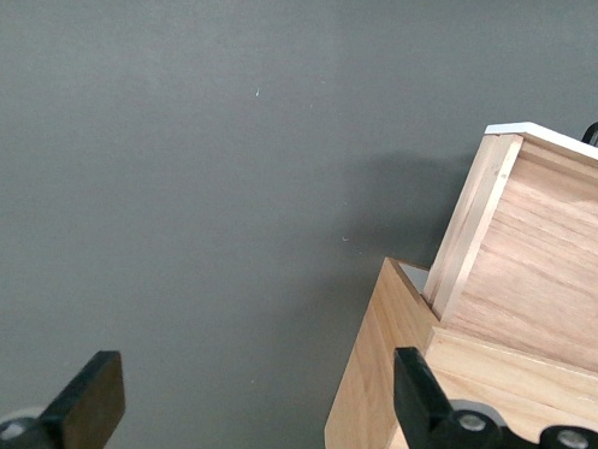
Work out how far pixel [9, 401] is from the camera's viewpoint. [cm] Somewhere near 63.5 cm.
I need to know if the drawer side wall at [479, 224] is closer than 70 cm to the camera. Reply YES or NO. YES.
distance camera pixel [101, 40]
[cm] Roughly 52.2 cm from the viewpoint.
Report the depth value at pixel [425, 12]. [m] 0.518 m or so.
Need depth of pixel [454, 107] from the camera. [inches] Around 21.4 in.
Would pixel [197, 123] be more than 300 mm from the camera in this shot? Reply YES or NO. YES.
